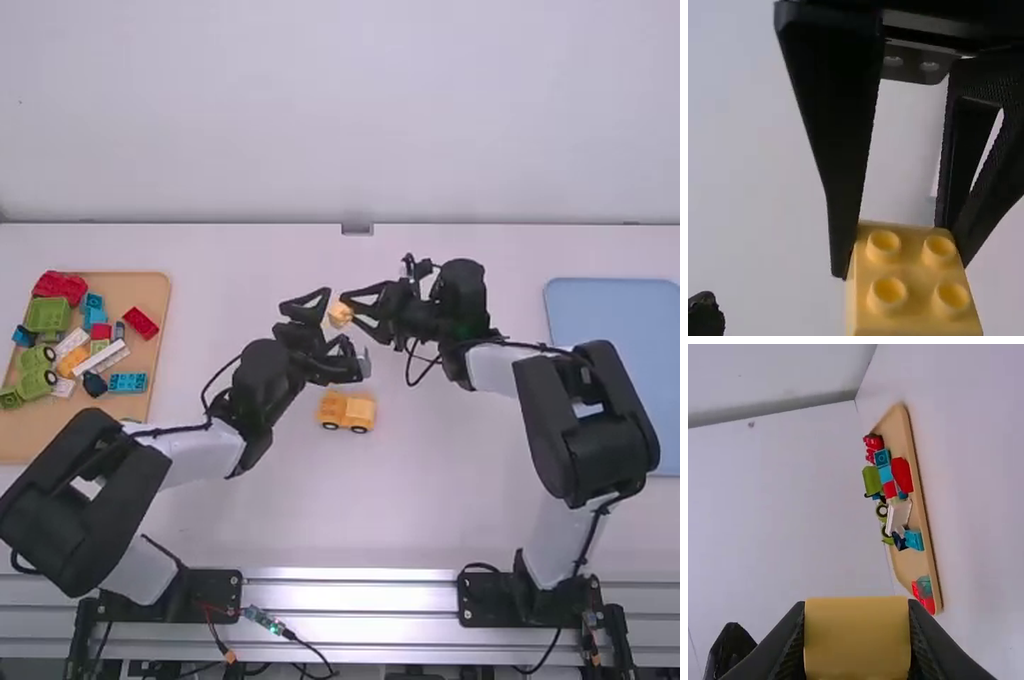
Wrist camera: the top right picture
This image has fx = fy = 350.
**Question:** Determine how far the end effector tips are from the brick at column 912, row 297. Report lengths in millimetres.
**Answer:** around 17 mm

